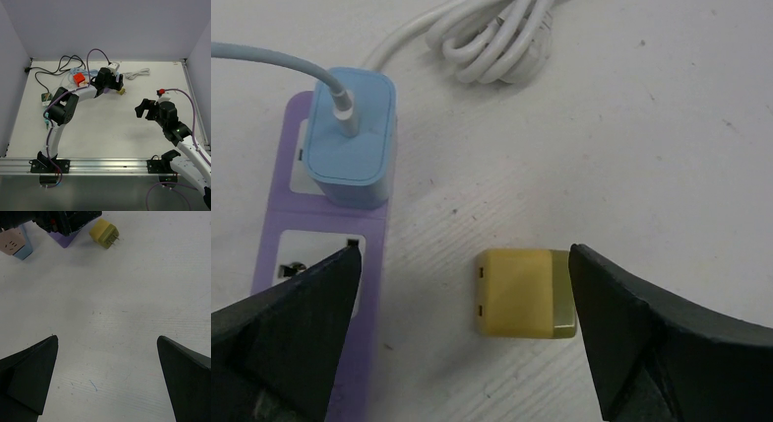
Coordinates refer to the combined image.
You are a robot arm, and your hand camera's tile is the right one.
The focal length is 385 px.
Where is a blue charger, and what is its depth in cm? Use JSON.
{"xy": [350, 136], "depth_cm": 12.7}
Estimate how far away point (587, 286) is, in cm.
12.5
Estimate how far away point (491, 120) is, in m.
0.22
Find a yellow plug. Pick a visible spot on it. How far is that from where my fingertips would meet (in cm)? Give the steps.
Where the fingertips would meet: pixel (465, 252), depth ~ 14.8 cm
Yellow plug: pixel (525, 294), depth ~ 17.3 cm
Forward = object depth - fingertip depth = 17.3 - 14.8 = 2.5 cm
Right of the fingertips ~ 2.6 cm
Down from the fingertips ~ 2.3 cm
Total distance = sqrt(forward**2 + right**2 + down**2) = sqrt(2.5**2 + 2.6**2 + 2.3**2) = 4.3 cm
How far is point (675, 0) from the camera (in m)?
0.28
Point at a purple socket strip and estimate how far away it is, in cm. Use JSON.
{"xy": [289, 244], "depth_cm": 15.4}
